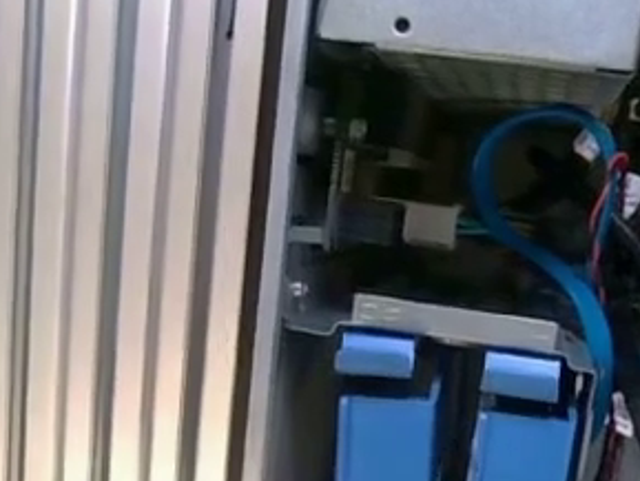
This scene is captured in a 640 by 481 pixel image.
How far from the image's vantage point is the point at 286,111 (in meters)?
0.178

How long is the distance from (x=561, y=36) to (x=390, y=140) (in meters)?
0.061

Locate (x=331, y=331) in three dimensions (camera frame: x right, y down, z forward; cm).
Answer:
(0.3, 2.0, 19.4)

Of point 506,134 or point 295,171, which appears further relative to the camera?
point 506,134

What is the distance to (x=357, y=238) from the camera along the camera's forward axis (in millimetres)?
206

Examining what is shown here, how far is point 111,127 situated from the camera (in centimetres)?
37.4

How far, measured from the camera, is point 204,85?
1.196ft

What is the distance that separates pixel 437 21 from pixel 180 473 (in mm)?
260

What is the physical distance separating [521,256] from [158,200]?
7.14 inches

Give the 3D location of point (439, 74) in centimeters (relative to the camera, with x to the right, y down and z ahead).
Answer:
(2.7, -3.7, 20.1)

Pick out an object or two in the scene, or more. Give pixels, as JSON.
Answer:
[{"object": "blue cable", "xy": [599, 333]}]

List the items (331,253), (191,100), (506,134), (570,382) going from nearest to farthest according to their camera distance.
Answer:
(570,382) < (331,253) < (506,134) < (191,100)

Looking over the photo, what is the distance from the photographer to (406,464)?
0.621 feet

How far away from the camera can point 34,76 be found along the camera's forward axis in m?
0.384

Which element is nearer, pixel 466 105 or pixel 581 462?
pixel 581 462

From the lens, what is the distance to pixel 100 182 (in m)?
0.376

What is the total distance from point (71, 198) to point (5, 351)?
0.074 m

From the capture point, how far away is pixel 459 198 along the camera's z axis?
0.823ft
